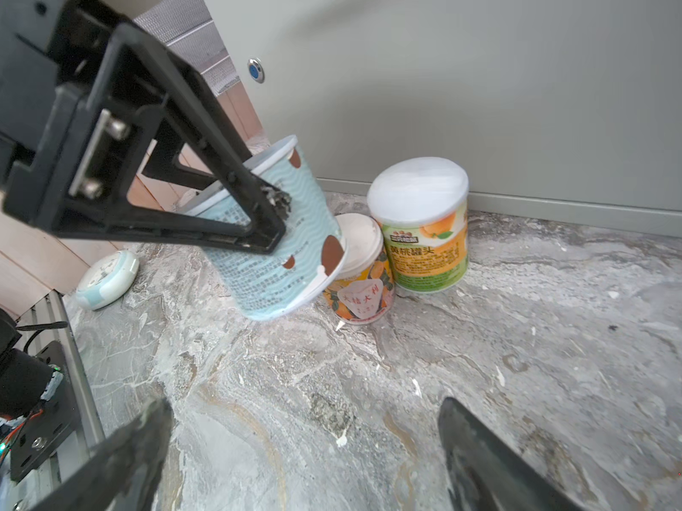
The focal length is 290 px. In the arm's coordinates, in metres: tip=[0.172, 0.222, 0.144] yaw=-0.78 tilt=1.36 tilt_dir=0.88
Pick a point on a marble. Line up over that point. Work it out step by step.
Marble: pixel (574, 339)
Going straight down, the gripper lands at: (386, 502)
Error right in the image ≈ 0.145 m
Error up in the image ≈ 0.070 m
Image right, in the arm's axes = (cos(yaw), sin(yaw)) = (cos(-0.78), sin(-0.78)) = (0.711, -0.703)
Image up, in the arm's axes = (-sin(yaw), cos(yaw)) = (0.703, 0.711)
Move = error right × image right + error up × image up = 0.145 × (0.711, -0.703) + 0.070 × (0.703, 0.711) = (0.152, -0.052) m
Goal = tip + move = (0.172, 0.222) + (0.152, -0.052) = (0.324, 0.170) m
Length of the move = √(0.152² + (-0.052)²) = 0.161 m
Lined up before moving (within 0.02 m)? 0.161 ≥ 0.02, so no
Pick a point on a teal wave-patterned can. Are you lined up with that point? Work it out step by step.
Teal wave-patterned can: pixel (273, 282)
Going straight down, the gripper lands at: (386, 502)
Error right in the image ≈ -0.010 m
Error up in the image ≈ 0.053 m
Image right, in the arm's axes = (cos(yaw), sin(yaw)) = (cos(-0.78), sin(-0.78)) = (0.711, -0.703)
Image up, in the arm's axes = (-sin(yaw), cos(yaw)) = (0.703, 0.711)
Move = error right × image right + error up × image up = -0.010 × (0.711, -0.703) + 0.053 × (0.703, 0.711) = (0.030, 0.045) m
Goal = tip + move = (0.172, 0.222) + (0.030, 0.045) = (0.202, 0.267) m
Length of the move = √(0.030² + 0.045²) = 0.054 m
Lined up (within 0.02 m)? 0.054 ≥ 0.02, so no
